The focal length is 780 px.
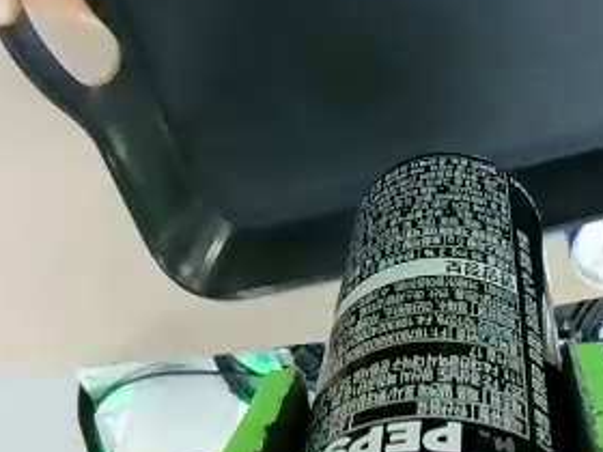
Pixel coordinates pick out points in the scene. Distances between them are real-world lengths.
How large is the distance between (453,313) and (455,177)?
51 mm

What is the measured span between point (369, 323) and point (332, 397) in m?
0.018

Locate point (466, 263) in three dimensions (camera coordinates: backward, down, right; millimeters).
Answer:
(-153, 8, 33)

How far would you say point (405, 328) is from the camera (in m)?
0.138

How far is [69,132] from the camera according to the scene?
0.523 m

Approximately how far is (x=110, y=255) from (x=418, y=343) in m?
0.475

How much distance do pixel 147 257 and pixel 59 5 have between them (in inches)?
12.18

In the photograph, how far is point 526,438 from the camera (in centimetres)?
11.7

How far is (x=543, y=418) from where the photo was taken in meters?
0.123

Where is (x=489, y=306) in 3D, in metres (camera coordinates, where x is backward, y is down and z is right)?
(-0.142, 0.015, 0.035)

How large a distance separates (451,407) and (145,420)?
0.722 meters

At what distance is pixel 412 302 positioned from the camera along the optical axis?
144mm

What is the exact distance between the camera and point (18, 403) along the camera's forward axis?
2094mm

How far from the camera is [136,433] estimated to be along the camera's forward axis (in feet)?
2.584

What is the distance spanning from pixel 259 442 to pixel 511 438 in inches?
1.67

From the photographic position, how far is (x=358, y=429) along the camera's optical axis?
0.398ft

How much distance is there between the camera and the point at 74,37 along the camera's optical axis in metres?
0.296

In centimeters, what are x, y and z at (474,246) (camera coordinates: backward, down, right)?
(-15.8, 0.4, 3.6)
